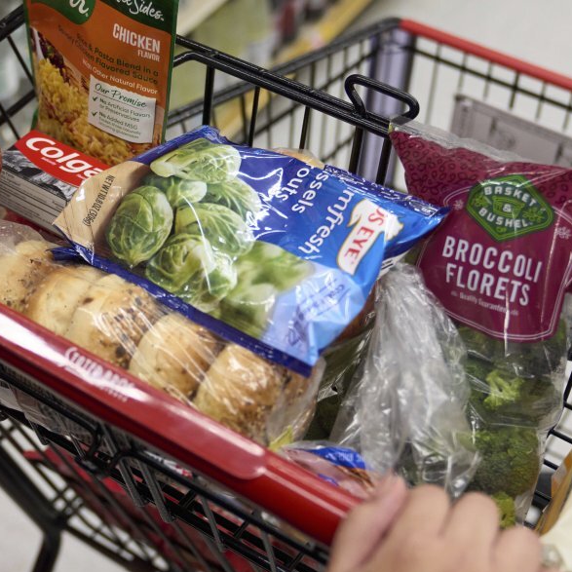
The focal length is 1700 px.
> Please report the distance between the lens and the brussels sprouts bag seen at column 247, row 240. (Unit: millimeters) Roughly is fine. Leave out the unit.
1166
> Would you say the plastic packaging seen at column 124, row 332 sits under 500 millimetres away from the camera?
No
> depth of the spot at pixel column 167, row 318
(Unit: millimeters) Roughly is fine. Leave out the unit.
1144
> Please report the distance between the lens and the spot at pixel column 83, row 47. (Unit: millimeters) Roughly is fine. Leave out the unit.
1238
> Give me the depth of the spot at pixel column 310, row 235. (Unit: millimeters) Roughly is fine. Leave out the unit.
1164
